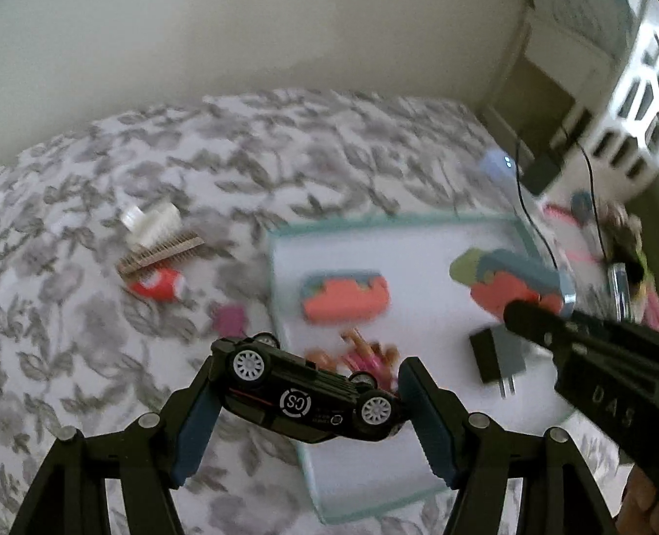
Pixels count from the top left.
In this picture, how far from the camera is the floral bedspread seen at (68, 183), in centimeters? 28.5
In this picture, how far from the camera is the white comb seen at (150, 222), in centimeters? 24.0
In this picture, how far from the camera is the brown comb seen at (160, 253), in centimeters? 22.4
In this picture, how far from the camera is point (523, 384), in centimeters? 23.5
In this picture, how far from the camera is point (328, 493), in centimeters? 17.4
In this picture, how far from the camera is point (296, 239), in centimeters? 26.5
